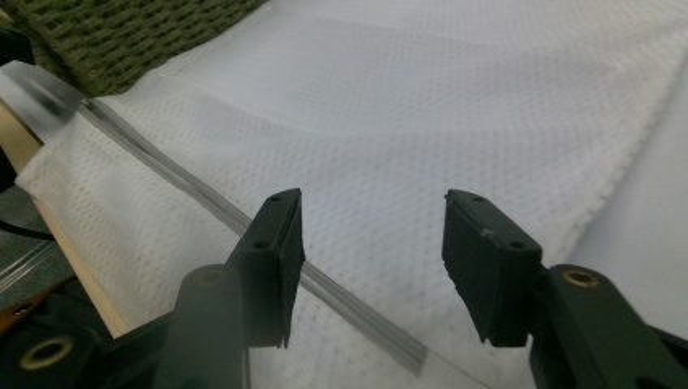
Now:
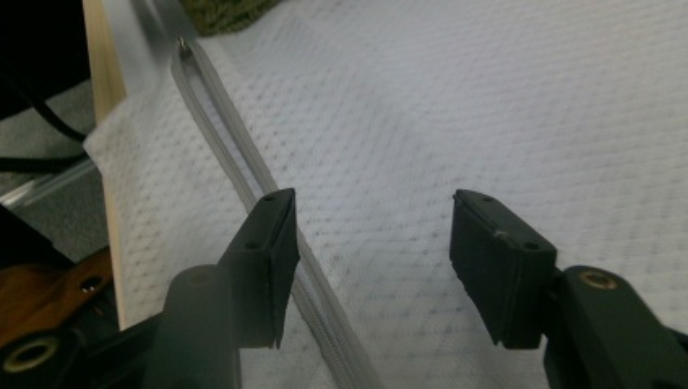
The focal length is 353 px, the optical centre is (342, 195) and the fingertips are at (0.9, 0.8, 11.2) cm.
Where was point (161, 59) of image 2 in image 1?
[66, 120]
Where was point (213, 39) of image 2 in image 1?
[107, 97]
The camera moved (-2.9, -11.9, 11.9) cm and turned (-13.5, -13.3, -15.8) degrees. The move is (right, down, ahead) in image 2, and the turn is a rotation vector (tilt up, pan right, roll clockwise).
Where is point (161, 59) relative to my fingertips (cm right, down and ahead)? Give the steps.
Match in image 1: (66, 120)
Lens distortion: small
Without the rotation = (66, 120) rotated by (13.5, 13.3, 15.8) degrees = (198, -17)
Shift in y = -17 - 59 = -76 px
Pixels from centre = -17 - 195 = -212 px
Depth = (focal length × move down - pixels from centre × move ahead) / shift = (353 × (-11.9) - (-212) × 11.9) / (-76) = (-4200.7 - (-2522.8)) / (-76) = -1677.9 / (-76) = 22.1 cm
Right of the camera ≈ -11.5 cm
Down from the camera ≈ -8.6 cm
Offset = (right, down, depth) - fingertips = (-11.5, -8.6, 22.1) - (0.9, 0.8, 11.2) = (-12.4, -9.4, 10.9) cm
If I closed now, would that point be between the fingertips? no
